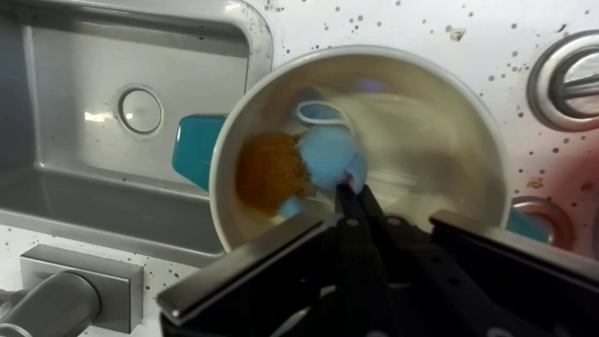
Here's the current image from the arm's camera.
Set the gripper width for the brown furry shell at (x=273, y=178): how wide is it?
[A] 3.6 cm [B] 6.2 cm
A
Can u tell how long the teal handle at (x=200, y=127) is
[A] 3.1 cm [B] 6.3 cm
A
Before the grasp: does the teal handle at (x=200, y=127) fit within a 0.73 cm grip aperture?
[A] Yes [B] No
B
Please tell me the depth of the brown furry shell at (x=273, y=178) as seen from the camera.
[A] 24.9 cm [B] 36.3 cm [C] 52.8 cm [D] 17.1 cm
D
